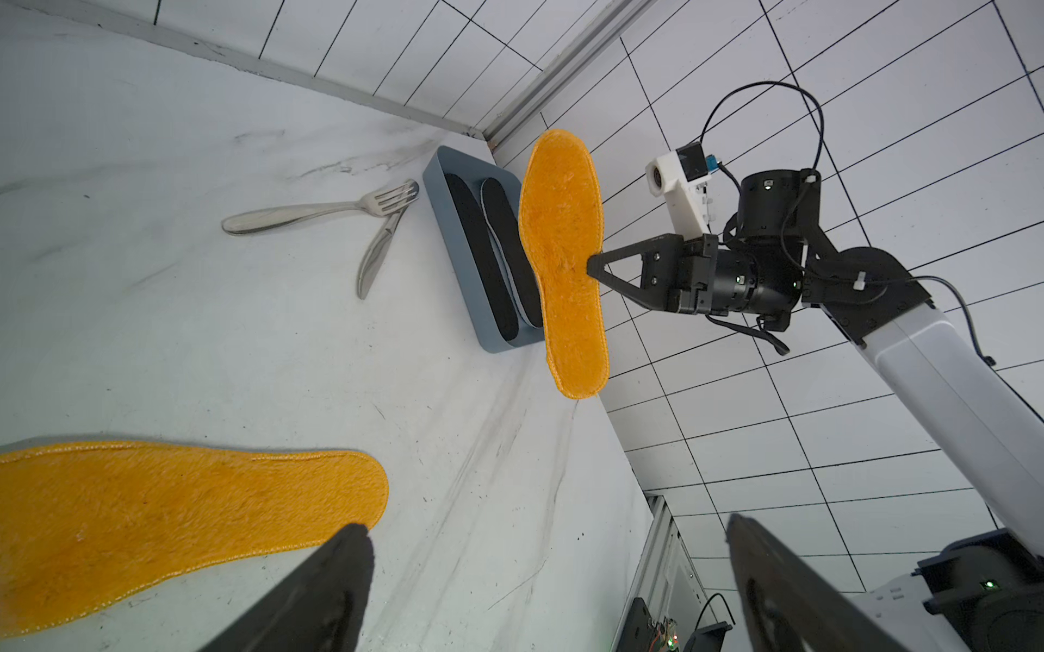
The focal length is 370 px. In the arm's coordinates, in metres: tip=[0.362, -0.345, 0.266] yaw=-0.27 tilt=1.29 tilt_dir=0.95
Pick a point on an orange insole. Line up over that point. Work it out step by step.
Orange insole: pixel (117, 514)
Going straight down, the gripper lands at: (228, 586)
Gap right in the image: about -0.064 m
Gap up in the image: about 0.027 m
Image right, in the arm's axes = (cos(yaw), sin(yaw)) = (cos(-0.27), sin(-0.27)) = (0.964, -0.267)
Image up, in the arm's axes = (-sin(yaw), cos(yaw)) = (0.267, 0.964)
Move = gap right * image right + gap up * image up = -0.064 * (0.964, -0.267) + 0.027 * (0.267, 0.964) = (-0.054, 0.043) m
Target = tip + move = (0.362, -0.345) + (-0.054, 0.043) = (0.308, -0.302) m
Length of the move = sqrt((-0.054)^2 + 0.043^2) = 0.069 m
Lined up already (within 0.02 m)? 0.069 >= 0.02, so no
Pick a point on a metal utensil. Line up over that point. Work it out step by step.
Metal utensil: pixel (382, 202)
Going straight down, the gripper lands at: (228, 586)
Gap right in the image: about -0.005 m, ignoring height (the point only appears right of the landing spot because of the viewpoint)
Gap up in the image: about 0.341 m
Image right, in the arm's axes = (cos(yaw), sin(yaw)) = (cos(-0.27), sin(-0.27)) = (0.964, -0.267)
Image up, in the arm's axes = (-sin(yaw), cos(yaw)) = (0.267, 0.964)
Move = gap right * image right + gap up * image up = -0.005 * (0.964, -0.267) + 0.341 * (0.267, 0.964) = (0.086, 0.330) m
Target = tip + move = (0.362, -0.345) + (0.086, 0.330) = (0.448, -0.015) m
Length of the move = sqrt(0.086^2 + 0.330^2) = 0.341 m
Lined up already (within 0.02 m)? 0.341 >= 0.02, so no
